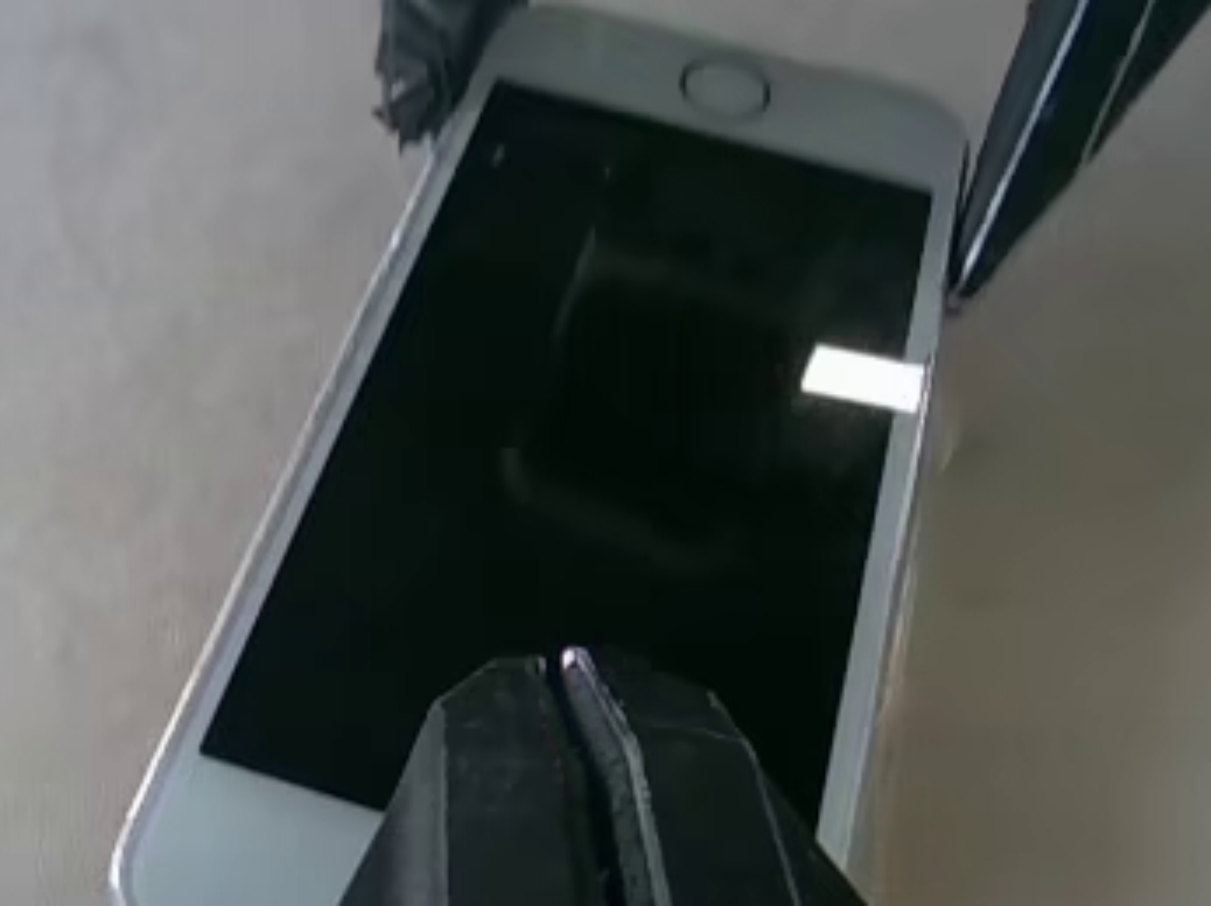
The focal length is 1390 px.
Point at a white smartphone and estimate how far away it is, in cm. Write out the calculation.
Pixel: (617, 421)
Edges: (309, 424), (882, 677)
Apparent size = √((882 - 309)² + (677 - 424)²) = 626 px
Actual size ≈ 5.6 cm
Depth = focal length × actual size / apparent size = 1390 × 5.6 / 626 = 12.4 cm
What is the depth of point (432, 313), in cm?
13.3
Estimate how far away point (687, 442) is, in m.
0.125
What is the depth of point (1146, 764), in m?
0.119
